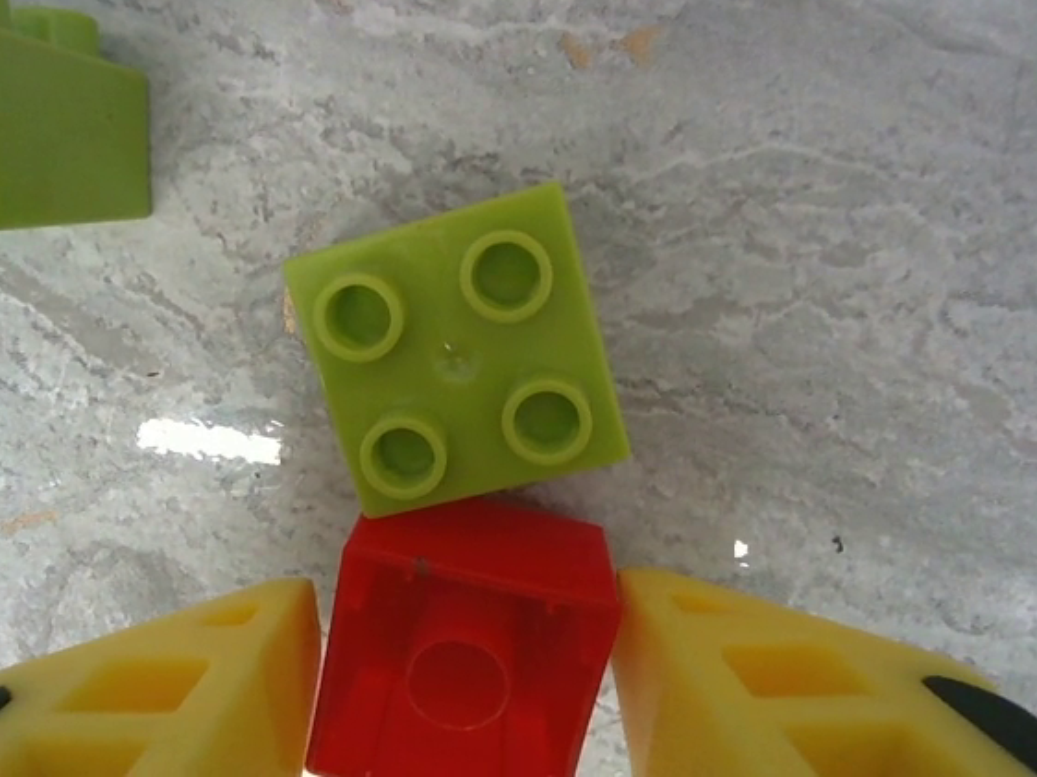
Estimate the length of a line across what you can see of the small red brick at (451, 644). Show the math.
Actual size ≈ 3.1 cm
Edges: (331, 623), (604, 671)
Size in pixels = √((604 - 331)² + (671 - 623)²) = 277 px
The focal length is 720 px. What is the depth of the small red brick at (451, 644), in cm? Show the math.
Distance from the camera = focal length · actual size / size in pixels = 720 · 3.1 / 277 = 8.1 cm
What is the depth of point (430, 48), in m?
0.091
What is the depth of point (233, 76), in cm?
9.4
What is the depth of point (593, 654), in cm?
7.9
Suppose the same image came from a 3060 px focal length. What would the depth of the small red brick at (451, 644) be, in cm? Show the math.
Distance from the camera = focal length · actual size / size in pixels = 3060 · 3.1 / 277 = 34.2 cm
